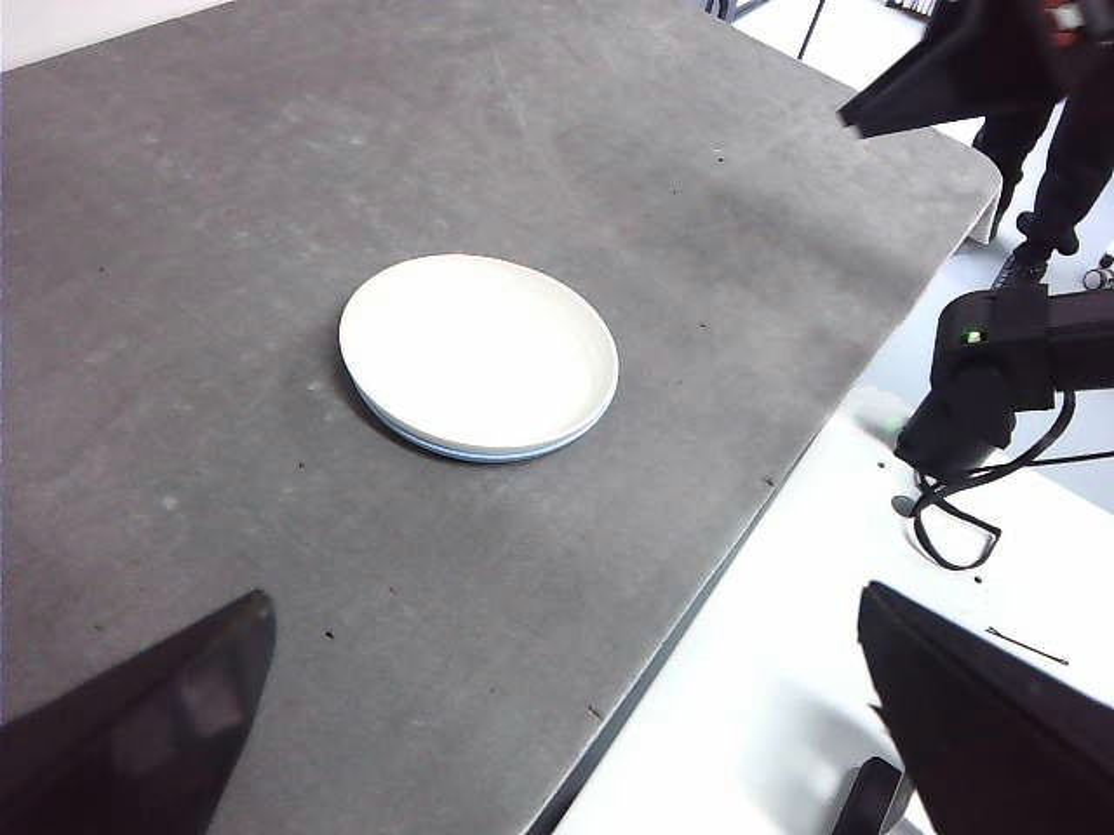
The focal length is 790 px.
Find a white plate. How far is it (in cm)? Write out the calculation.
Location: (477, 355)
Edges: (343, 357), (617, 357)
Size in pixels = 617 − 343 = 274 px
True size ≈ 20.0 cm
Depth = focal length × true size ÷ size in pixels = 790 × 20.0 ÷ 274 = 57.7 cm
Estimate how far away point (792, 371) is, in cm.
66.1
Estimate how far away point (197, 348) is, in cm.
57.1
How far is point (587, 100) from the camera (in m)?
0.87
